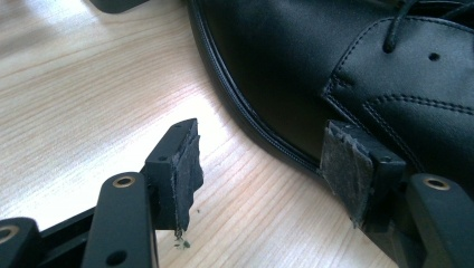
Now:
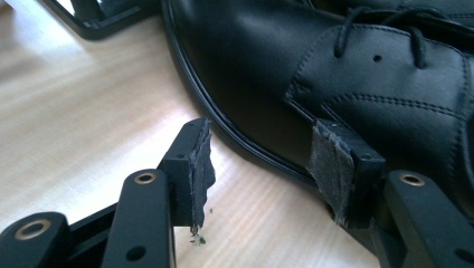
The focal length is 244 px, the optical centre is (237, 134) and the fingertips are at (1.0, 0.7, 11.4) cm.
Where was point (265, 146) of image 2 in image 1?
[291, 141]
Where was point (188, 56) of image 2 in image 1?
[213, 37]
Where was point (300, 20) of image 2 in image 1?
[345, 6]
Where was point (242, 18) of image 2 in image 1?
out of view
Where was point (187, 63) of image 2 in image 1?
[211, 44]
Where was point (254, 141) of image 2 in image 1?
[279, 135]
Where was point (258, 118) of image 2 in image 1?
[287, 112]
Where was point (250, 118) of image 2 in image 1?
[278, 111]
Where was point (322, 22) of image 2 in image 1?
[371, 11]
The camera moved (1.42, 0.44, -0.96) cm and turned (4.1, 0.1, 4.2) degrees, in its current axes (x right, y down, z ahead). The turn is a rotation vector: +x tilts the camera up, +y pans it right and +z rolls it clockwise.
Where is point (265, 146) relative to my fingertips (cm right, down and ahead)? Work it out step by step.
Same point in image 1: (291, 141)
Lens distortion: small
Without the rotation = (291, 141) rotated by (-4.1, -0.1, -4.2) degrees = (292, 155)
Shift in x = 292 - 265 = 27 px
Pixels from centre = 292 - 237 = 55 px
Depth = (focal length * move right - pixels from centre * move ahead) / shift = (244 * 1.42 - 55 * (-0.96)) / 27 = (346.48 - (-52.8)) / 27 = 399.28 / 27 = 14.8 cm
Right of the camera = (x - centre x) * depth / focal length = (265 - 237) * 14.8 / 244 = 1.7 cm
Down from the camera = (y - centre y) * depth / focal length = (146 - 134) * 14.8 / 244 = 0.7 cm
From the fingertips = (right, down, depth) - fingertips = (1.7, 0.7, 14.8) - (1.0, 0.7, 11.4) = (0.7, 0.0, 3.4) cm
Is that point where the fingertips would close? no
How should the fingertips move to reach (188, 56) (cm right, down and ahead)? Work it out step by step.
Same point in image 1: (213, 37)
Lens distortion: small
Without the rotation = (213, 37) rotated by (-4.1, -0.1, -4.2) degrees = (207, 59)
Shift in x = 207 - 188 = 19 px
Pixels from centre = 207 - 237 = -30 px
Depth = (focal length * move right - pixels from centre * move ahead) / shift = (244 * 1.42 - (-30) * (-0.96)) / 19 = (346.48 - 28.8) / 19 = 317.68 / 19 = 16.7 cm
Right of the camera = (x - centre x) * depth / focal length = (188 - 237) * 16.7 / 244 = -3.4 cm
Down from the camera = (y - centre y) * depth / focal length = (56 - 134) * 16.7 / 244 = -5.3 cm
From the fingertips = (right, down, depth) - fingertips = (-3.4, -5.3, 16.7) - (1.0, 0.7, 11.4) = (-4.4, -6.0, 5.3) cm
Is that point where the fingertips would close? no
